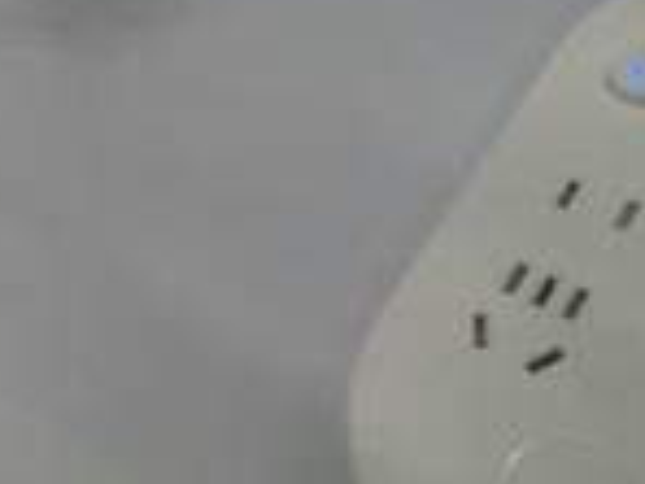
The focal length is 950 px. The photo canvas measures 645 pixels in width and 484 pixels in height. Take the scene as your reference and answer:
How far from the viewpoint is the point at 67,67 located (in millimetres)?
308

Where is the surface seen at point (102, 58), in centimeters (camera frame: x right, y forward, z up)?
(-7.3, 30.7, 6.1)

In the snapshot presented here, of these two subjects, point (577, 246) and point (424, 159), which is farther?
point (424, 159)

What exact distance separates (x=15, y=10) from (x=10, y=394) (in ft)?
0.496

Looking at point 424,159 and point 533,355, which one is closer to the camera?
point 533,355

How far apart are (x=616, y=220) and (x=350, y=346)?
6.8cm

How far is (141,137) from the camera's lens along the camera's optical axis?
28.7 centimetres

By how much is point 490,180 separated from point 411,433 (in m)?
0.063

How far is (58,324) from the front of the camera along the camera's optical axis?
0.255 metres

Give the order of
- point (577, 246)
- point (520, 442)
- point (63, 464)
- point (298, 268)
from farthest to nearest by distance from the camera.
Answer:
point (298, 268)
point (63, 464)
point (577, 246)
point (520, 442)

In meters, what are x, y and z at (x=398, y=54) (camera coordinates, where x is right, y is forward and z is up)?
(0.021, 0.290, 0.056)

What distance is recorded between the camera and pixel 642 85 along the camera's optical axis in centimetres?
22.9

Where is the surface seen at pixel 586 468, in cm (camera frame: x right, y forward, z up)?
(4.8, 18.6, -4.2)

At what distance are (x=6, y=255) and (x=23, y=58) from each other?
0.080 metres

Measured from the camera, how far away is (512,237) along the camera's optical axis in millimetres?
215

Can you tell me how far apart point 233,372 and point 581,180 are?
9.4 cm

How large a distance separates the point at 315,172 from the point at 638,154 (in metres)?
0.085

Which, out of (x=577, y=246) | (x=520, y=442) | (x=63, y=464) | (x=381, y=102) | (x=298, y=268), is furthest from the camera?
(x=381, y=102)

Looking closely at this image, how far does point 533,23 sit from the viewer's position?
0.288 m

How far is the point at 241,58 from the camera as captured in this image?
29.8cm

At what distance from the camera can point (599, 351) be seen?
198 mm

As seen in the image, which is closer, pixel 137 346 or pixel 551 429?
pixel 551 429

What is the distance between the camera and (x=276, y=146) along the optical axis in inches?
10.93
